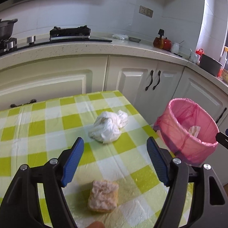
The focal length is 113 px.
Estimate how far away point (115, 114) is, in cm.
29.2
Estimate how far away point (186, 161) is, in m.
0.276
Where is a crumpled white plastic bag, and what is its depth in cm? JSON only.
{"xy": [108, 126], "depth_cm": 24.7}
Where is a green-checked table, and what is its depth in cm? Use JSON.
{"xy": [25, 129], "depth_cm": 25.4}
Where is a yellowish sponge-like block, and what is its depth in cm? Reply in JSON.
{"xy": [103, 198], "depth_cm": 15.1}
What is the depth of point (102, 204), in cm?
14.2
